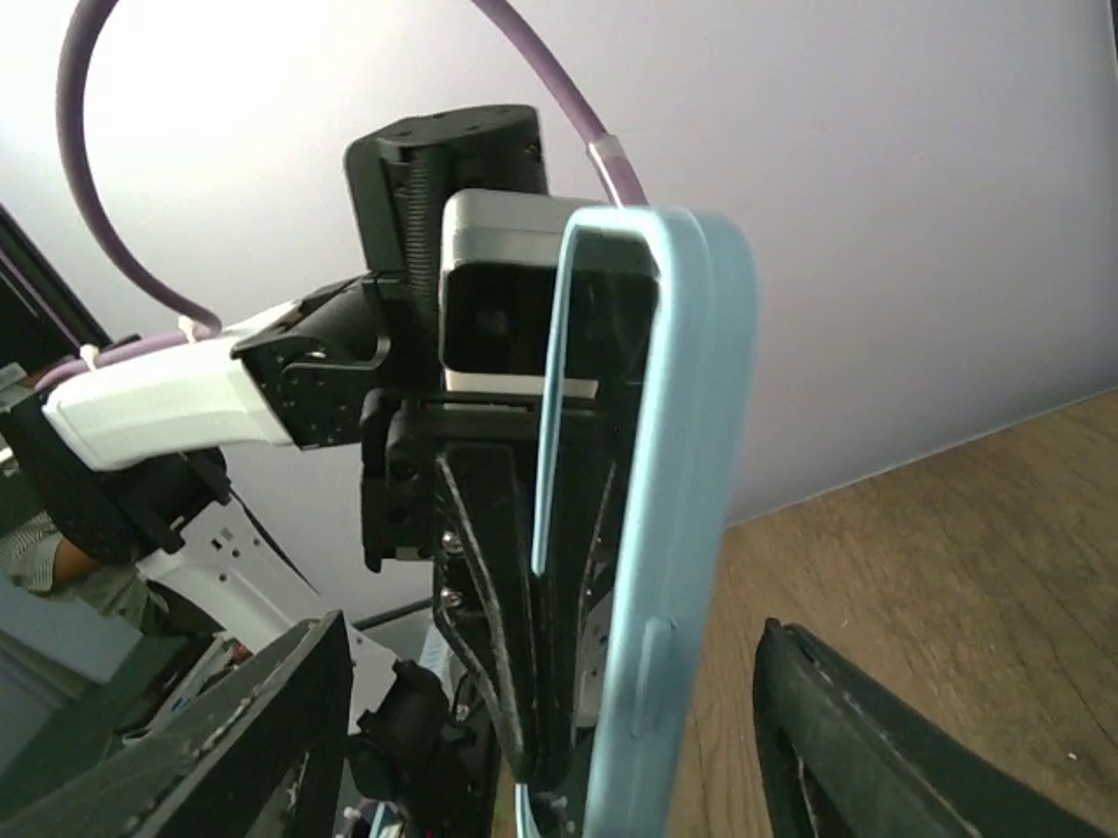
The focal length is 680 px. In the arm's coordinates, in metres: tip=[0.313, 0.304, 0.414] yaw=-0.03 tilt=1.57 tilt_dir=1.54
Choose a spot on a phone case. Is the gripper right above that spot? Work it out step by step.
Phone case: at (704, 323)
Where the gripper would land: below the picture
Error right in the picture ≈ 0.033 m
Error up in the picture ≈ 0.001 m
Picture right, in the arm's axes = (cos(yaw), sin(yaw)) = (cos(-0.03), sin(-0.03)) = (1.000, -0.030)
Picture up, in the arm's axes = (-sin(yaw), cos(yaw)) = (0.030, 1.000)
Move = error right × picture right + error up × picture up = 0.033 × (1.000, -0.030) + 0.001 × (0.030, 1.000) = (0.033, 0.000) m
New position = tip + move = (0.313, 0.304) + (0.033, 0.000) = (0.346, 0.304) m
Distance to move = √(0.033² + 0.000²) = 0.033 m
Lined up (within 0.02 m)? 0.033 ≥ 0.02, so no
